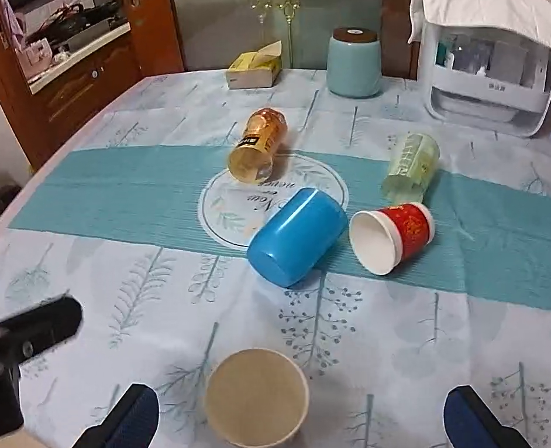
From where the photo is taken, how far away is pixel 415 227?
372 mm

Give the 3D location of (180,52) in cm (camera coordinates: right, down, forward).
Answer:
(-27.4, -50.1, 93.0)

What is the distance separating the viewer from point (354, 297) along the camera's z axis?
0.378 meters

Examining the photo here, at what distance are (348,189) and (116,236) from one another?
342mm

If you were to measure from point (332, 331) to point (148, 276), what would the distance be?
0.237 metres

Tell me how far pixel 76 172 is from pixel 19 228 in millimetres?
160

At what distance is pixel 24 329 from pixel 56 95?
1761 millimetres

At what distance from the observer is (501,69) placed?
0.542 meters

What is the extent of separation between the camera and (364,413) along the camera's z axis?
0.286 metres

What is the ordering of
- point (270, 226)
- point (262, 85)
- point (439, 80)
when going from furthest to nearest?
point (262, 85), point (439, 80), point (270, 226)

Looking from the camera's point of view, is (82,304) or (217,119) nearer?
(82,304)

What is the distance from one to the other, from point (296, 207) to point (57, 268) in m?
0.362

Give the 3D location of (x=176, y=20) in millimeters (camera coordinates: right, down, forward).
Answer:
(-277, -579, 862)

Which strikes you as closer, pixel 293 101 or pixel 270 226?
pixel 270 226

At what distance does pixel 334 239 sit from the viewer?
402 mm

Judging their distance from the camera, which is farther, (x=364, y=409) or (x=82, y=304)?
(x=82, y=304)

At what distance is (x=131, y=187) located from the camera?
0.569 metres

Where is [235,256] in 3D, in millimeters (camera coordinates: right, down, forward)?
(-49, 39, 437)

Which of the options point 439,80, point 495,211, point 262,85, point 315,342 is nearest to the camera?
point 315,342

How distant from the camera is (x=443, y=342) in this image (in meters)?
0.327

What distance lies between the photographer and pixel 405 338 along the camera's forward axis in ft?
1.102

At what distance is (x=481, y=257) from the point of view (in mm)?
399

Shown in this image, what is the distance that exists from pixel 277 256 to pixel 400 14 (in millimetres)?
739
